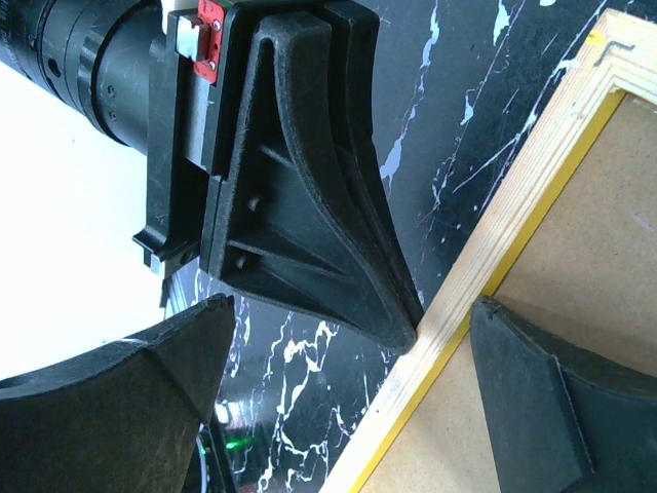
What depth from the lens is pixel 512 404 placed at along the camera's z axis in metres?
0.101

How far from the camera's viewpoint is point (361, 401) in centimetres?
23.8

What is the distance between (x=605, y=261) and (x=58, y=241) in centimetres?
63.7

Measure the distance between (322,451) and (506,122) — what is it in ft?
0.715

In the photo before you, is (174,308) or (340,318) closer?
(340,318)

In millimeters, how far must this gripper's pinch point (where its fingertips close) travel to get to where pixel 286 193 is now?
42

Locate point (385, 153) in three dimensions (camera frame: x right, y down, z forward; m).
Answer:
(0.029, -0.046, 0.222)

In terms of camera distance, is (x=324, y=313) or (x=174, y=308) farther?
(x=174, y=308)

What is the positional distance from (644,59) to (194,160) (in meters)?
0.123

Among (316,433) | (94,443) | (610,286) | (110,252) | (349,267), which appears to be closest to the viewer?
(94,443)

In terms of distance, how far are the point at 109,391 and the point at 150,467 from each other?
0.084 feet

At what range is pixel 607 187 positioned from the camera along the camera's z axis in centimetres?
11.5

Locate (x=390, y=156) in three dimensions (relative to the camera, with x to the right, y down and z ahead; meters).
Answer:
(0.031, -0.044, 0.217)

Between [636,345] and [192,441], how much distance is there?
119mm

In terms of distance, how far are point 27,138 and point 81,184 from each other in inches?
2.86

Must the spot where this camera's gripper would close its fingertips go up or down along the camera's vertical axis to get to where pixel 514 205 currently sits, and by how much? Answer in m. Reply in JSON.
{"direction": "up", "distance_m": 0.032}

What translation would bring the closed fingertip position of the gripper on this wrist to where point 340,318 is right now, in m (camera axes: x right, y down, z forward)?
(-0.002, 0.009, 0.025)

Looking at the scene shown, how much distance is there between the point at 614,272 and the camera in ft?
0.371

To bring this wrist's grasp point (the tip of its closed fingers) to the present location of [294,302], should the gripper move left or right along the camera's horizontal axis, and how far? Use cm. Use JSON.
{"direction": "left", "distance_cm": 2.0}

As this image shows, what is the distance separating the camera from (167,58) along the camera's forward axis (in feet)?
0.395

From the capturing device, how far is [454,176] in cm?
18.0

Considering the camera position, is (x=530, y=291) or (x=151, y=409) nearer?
(x=151, y=409)

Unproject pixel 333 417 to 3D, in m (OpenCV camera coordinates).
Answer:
(0.003, 0.102, 0.264)

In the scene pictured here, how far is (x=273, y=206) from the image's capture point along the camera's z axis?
15.8 cm

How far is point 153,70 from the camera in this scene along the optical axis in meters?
0.125

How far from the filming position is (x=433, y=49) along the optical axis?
7.53 inches

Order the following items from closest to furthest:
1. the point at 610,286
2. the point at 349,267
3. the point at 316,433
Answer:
the point at 610,286 < the point at 349,267 < the point at 316,433
